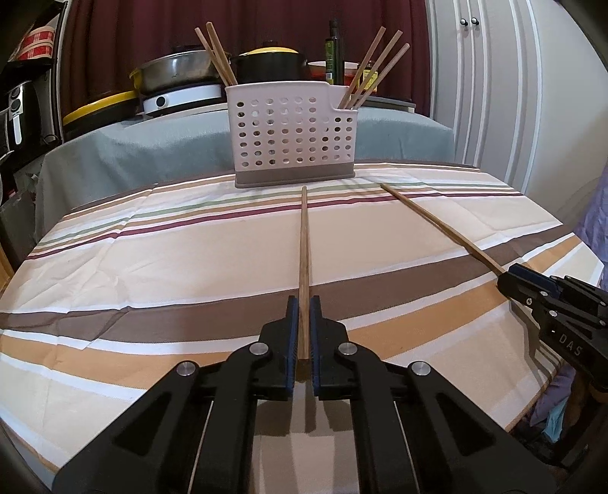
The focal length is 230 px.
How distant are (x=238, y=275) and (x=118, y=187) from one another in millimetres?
541

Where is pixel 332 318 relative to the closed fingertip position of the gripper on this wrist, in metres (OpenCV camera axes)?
(0.017, 0.010, 0.009)

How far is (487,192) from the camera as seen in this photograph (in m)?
0.34

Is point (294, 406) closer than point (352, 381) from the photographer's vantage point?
No

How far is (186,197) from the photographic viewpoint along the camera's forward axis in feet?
1.01

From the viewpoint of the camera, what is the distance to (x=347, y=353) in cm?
7.1

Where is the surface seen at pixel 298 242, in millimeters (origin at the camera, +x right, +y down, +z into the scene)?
(-5, -3, 210)

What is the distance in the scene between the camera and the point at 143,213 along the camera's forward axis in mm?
273

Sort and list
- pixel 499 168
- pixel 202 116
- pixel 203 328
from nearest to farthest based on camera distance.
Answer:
pixel 203 328
pixel 202 116
pixel 499 168

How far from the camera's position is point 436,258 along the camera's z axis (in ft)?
0.60

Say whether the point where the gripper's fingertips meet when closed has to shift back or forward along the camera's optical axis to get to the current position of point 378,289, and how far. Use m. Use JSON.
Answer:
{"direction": "forward", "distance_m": 0.028}

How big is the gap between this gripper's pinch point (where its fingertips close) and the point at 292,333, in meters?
0.04

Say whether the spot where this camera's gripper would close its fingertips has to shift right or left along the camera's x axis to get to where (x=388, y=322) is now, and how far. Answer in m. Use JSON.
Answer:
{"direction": "right", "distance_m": 0.053}

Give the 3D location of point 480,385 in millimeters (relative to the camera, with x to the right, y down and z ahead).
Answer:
(102, 81, 88)

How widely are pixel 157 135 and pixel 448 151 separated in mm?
819

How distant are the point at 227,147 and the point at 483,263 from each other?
52.3cm

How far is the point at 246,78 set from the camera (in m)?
0.55

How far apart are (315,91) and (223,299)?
0.28 m

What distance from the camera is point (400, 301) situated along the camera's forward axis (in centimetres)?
14.8

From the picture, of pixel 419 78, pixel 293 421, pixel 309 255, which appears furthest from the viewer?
pixel 419 78

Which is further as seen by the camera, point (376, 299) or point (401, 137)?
point (401, 137)

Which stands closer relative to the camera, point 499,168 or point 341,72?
point 341,72

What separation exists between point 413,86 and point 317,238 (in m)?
1.04

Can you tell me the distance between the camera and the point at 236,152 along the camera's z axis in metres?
0.30

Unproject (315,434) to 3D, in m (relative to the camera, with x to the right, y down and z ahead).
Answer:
(0.005, 0.087, 0.082)

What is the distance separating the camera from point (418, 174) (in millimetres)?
386

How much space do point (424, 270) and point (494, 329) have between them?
0.08m
